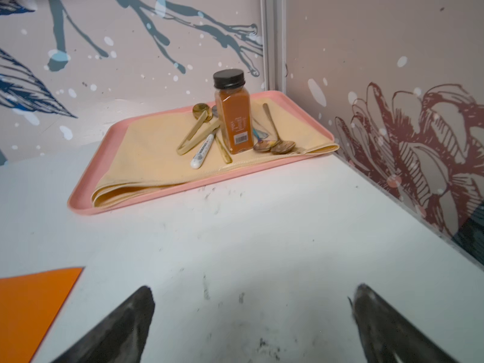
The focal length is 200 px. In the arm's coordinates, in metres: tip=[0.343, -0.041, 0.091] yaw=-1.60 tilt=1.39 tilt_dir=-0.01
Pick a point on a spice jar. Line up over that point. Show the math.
Spice jar: pixel (232, 112)
Spot straight below the gripper: (259, 354)
Error right in the image: about -0.030 m
Error up in the image: about 0.234 m
Image right, in the arm's axes = (cos(yaw), sin(yaw)) = (cos(-1.60), sin(-1.60)) = (-0.029, -1.000)
Image up, in the arm's axes = (-sin(yaw), cos(yaw)) = (1.000, -0.029)
Move = error right * image right + error up * image up = -0.030 * (-0.029, -1.000) + 0.234 * (1.000, -0.029) = (0.235, 0.023) m
Target = tip + move = (0.343, -0.041) + (0.235, 0.023) = (0.578, -0.018) m
Distance to move = sqrt(0.235^2 + 0.023^2) = 0.236 m
Lined up before moving (within 0.02 m)? 0.236 >= 0.02, so no
